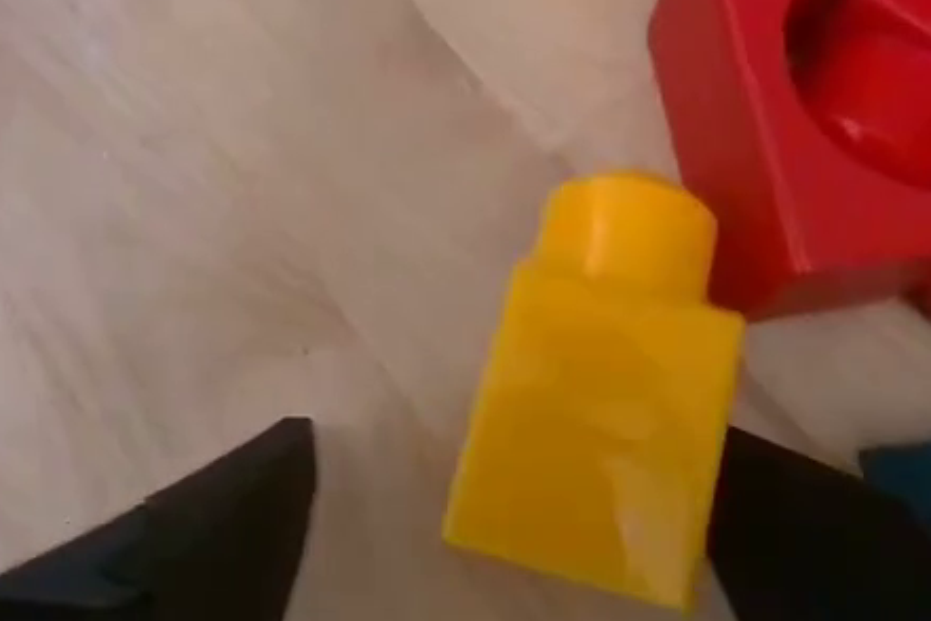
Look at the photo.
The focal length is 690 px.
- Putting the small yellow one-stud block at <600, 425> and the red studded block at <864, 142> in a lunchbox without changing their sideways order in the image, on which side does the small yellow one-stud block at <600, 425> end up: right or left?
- left
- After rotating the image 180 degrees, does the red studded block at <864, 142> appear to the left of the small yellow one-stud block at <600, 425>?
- yes
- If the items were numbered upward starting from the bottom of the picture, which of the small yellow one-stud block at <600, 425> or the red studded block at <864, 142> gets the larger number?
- the red studded block
